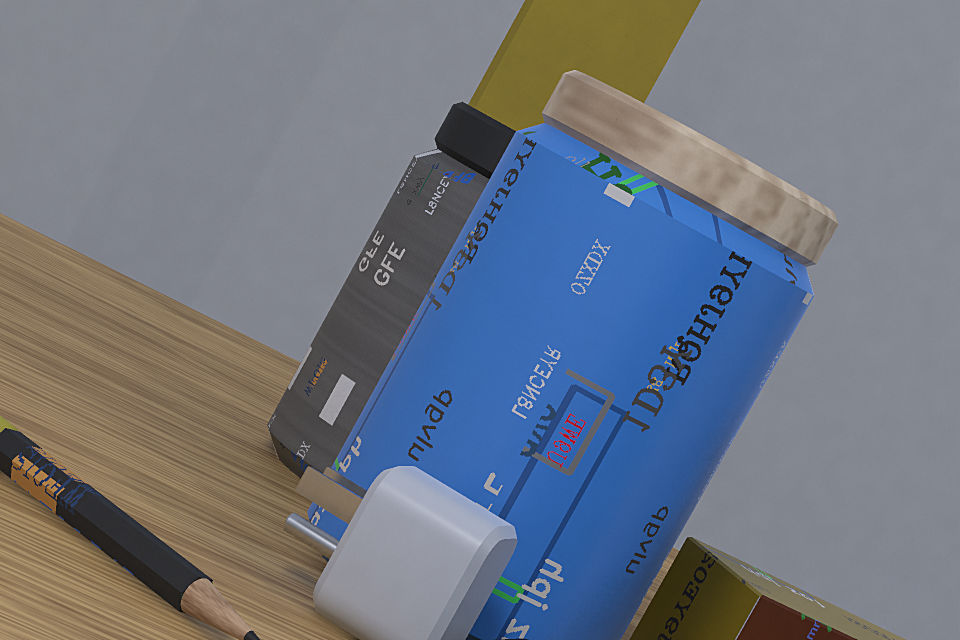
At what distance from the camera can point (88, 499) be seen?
488mm

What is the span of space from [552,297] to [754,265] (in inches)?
1.87

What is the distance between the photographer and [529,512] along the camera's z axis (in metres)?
0.563

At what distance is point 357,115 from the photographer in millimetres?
4344

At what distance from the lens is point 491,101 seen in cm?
292.0

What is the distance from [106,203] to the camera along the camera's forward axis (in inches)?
164.81

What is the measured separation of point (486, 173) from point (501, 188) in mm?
82

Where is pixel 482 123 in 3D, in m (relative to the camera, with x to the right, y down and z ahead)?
(0.001, -0.054, 0.667)

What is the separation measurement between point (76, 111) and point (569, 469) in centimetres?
363.6

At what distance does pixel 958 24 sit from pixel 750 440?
0.936 meters

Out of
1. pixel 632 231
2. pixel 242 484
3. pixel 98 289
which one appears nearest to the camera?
pixel 632 231

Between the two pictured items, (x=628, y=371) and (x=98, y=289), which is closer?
(x=628, y=371)

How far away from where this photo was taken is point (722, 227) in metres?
0.563

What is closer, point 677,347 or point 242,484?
point 677,347

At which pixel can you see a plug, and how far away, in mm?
(402,554), 522 mm

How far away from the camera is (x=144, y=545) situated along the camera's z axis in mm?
478

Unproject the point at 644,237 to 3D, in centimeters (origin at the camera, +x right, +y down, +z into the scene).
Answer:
(3.8, -1.9, 55.8)

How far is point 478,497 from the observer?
0.564m
